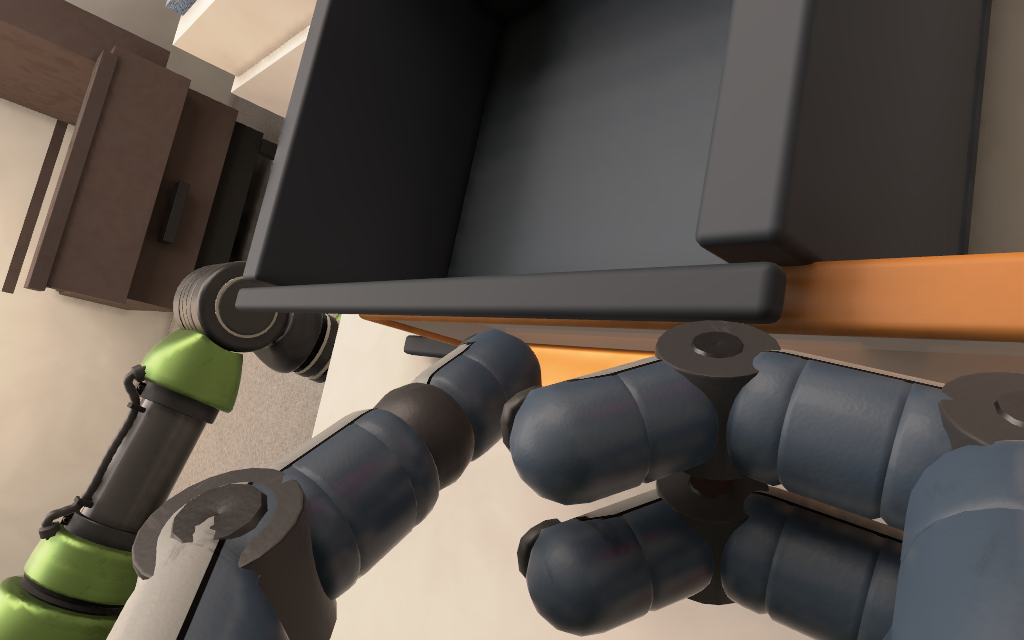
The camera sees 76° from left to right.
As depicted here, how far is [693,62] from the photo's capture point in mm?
231

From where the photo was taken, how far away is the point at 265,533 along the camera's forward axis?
7.7cm

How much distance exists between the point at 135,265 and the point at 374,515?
2.78 meters

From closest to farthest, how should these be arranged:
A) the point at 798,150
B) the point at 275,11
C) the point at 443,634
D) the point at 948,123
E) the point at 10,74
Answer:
the point at 798,150, the point at 948,123, the point at 443,634, the point at 275,11, the point at 10,74

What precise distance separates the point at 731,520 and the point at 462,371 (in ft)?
0.15

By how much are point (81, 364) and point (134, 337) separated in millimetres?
270

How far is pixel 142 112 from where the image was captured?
248.0 cm

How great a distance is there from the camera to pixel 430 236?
301mm

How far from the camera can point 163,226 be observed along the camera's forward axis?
262.0cm

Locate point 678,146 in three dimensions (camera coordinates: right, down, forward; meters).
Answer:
(0.058, -0.060, 0.227)

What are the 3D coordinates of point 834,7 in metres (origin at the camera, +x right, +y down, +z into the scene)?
(0.052, -0.051, 0.107)

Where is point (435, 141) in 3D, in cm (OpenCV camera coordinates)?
(-3.5, -8.2, 30.2)

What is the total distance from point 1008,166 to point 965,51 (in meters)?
0.03

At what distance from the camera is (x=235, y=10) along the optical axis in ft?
6.69

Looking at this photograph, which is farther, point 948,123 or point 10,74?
point 10,74

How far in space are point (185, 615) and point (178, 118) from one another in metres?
2.92

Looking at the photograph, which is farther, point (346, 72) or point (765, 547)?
point (346, 72)

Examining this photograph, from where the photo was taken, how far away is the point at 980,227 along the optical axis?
161 millimetres

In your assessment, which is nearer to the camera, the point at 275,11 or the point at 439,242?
the point at 439,242

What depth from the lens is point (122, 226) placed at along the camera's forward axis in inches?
96.16

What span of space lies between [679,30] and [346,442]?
21.0 centimetres

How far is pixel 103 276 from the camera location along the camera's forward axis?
7.890 feet

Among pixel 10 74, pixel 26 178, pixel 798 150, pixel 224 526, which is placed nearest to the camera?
pixel 224 526
